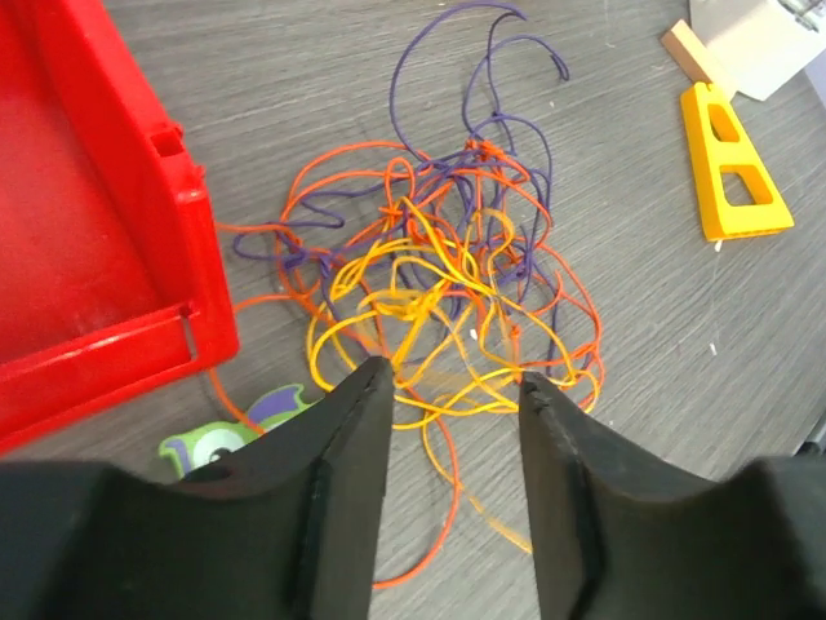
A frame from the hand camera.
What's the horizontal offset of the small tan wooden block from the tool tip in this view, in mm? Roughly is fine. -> right 192 mm
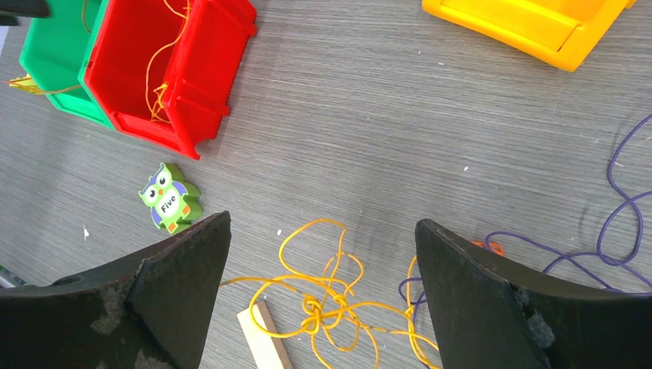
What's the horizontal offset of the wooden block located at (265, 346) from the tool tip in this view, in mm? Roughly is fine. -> left 52 mm
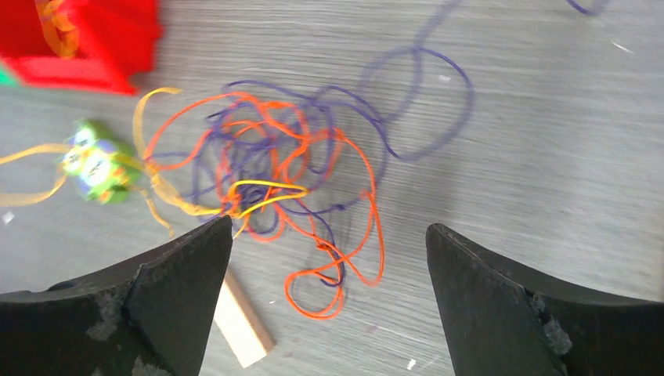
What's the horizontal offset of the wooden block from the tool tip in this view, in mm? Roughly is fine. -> left 72 mm
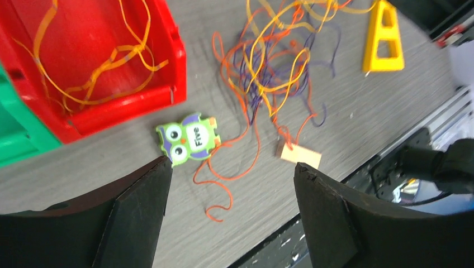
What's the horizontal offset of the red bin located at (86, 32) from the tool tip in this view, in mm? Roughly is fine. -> left 146 mm
